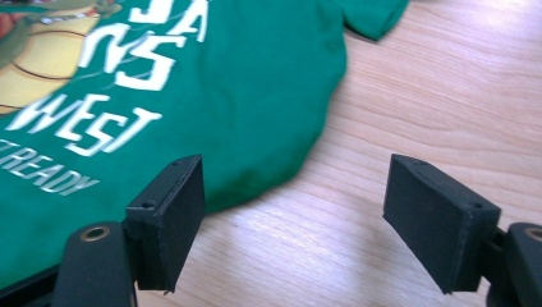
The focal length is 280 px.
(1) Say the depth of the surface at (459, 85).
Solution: roughly 150mm
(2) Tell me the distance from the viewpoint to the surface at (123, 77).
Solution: roughly 159mm
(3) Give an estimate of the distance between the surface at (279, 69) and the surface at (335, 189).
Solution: roughly 76mm
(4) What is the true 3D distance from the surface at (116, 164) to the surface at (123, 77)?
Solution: roughly 58mm
